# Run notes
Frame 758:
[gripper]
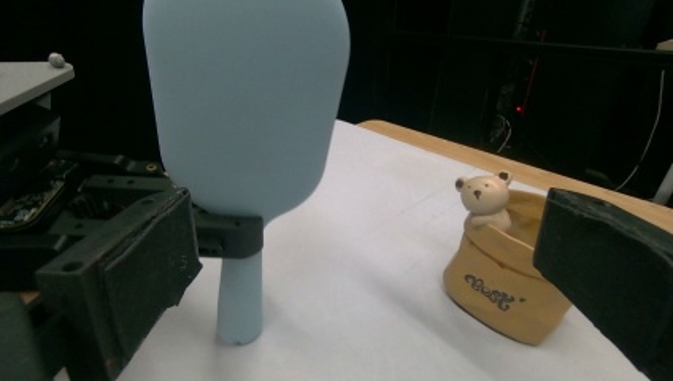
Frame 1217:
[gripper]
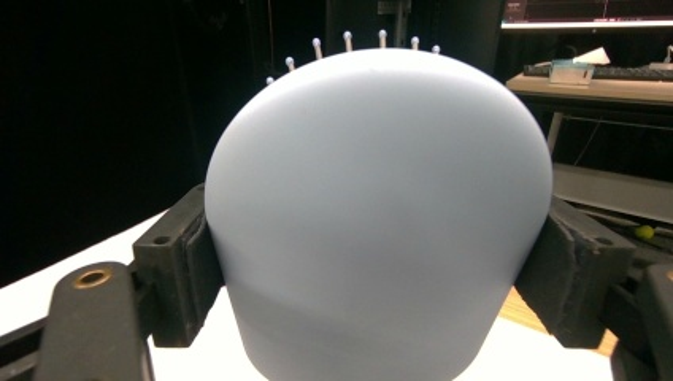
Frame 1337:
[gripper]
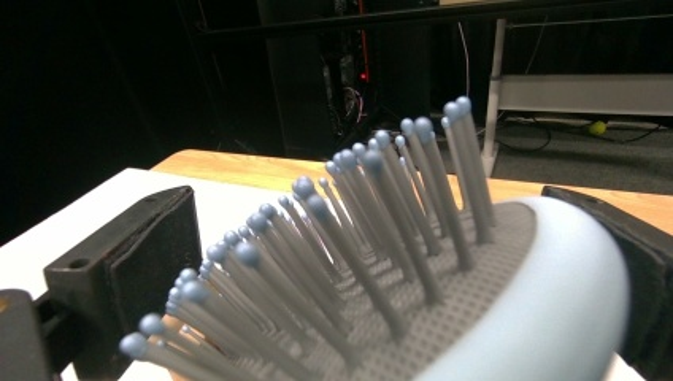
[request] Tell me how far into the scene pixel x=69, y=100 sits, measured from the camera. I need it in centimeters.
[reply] About 104.0 cm.
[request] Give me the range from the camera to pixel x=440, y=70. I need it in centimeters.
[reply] About 146.7 cm.
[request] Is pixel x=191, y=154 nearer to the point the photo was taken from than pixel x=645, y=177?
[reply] Yes.
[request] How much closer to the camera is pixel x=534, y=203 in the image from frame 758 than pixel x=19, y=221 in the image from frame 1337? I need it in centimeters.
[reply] 71.3 cm.
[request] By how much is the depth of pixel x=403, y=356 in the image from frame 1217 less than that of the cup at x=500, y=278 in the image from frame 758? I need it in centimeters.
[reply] 12.8 cm.
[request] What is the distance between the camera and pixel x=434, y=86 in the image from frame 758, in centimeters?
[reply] About 139.2 cm.
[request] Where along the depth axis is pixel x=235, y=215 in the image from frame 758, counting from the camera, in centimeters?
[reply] About 16.6 cm.
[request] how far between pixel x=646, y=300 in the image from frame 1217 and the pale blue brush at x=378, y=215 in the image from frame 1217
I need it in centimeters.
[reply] About 4.8 cm.
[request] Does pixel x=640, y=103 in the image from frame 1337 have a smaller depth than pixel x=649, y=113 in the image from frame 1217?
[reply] No.
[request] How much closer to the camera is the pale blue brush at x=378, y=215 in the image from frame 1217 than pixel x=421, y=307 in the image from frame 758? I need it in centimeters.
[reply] 18.6 cm.
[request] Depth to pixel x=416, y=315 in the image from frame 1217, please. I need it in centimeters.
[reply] About 7.9 cm.
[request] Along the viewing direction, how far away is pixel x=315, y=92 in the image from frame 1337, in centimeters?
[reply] About 149.6 cm.
